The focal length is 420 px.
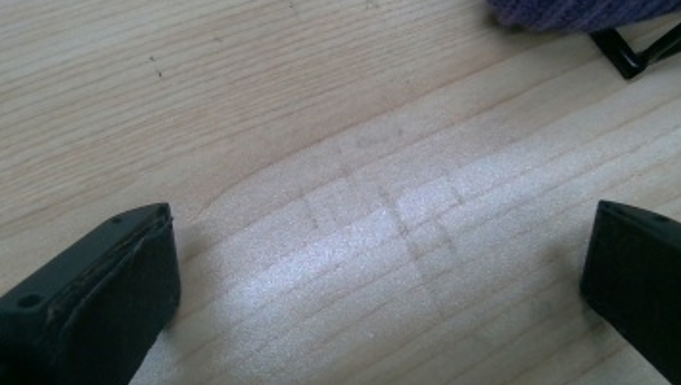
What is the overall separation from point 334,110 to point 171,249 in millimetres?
57

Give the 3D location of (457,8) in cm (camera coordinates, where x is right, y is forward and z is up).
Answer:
(3.5, 12.5, 5.5)

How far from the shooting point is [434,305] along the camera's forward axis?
0.321ft

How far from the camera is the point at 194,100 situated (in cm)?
11.6

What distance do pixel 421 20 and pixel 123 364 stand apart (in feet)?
0.375

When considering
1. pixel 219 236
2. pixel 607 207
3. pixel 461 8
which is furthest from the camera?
pixel 461 8

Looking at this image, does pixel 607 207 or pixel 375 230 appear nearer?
pixel 607 207

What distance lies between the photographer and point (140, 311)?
0.239 feet

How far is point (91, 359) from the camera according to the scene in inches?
2.38

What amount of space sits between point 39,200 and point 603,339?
0.143 m

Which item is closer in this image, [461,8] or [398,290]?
[398,290]

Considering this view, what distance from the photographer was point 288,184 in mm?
108

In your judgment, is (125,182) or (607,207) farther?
(125,182)

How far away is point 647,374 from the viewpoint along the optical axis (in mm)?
93

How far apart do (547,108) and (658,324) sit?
0.207ft

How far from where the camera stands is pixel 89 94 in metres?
0.117

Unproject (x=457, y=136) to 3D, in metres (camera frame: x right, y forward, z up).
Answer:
(0.031, 0.112, 0.015)

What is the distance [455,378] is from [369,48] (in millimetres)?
89

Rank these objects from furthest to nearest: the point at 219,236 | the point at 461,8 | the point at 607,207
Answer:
1. the point at 461,8
2. the point at 219,236
3. the point at 607,207

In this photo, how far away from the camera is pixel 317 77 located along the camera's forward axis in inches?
4.64

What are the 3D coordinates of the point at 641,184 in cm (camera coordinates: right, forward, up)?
(7.7, 10.6, 0.2)

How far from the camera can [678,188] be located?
0.105 metres

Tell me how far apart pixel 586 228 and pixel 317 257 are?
0.219 feet
